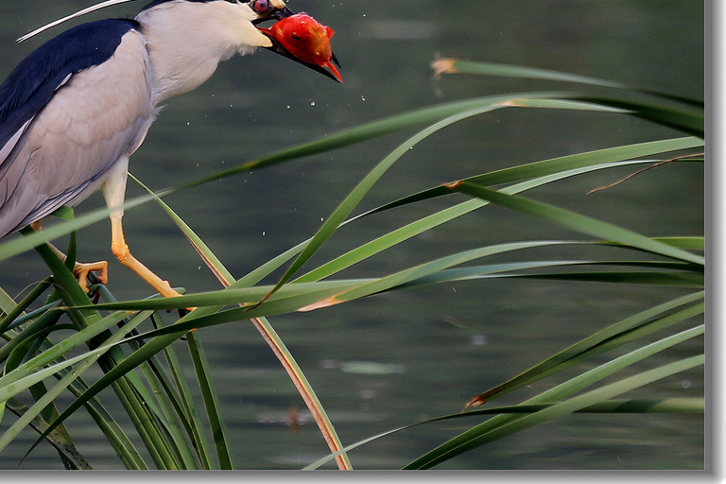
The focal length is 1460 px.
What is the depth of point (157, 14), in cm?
170.4
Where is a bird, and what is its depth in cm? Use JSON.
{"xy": [101, 112], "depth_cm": 162.9}
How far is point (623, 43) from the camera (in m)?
1.907
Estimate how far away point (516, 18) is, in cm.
209.4
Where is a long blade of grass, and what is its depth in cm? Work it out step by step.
Pixel: (521, 408)
Edges: (306, 467), (700, 397)
Size in the image = sqrt((700 - 306)^2 + (467 - 397)^2) = 400 px
Physical size ≈ 33.5 cm
Depth = focal length * physical size / size in the image = 1460 * 33.5 / 400 = 122.3 cm
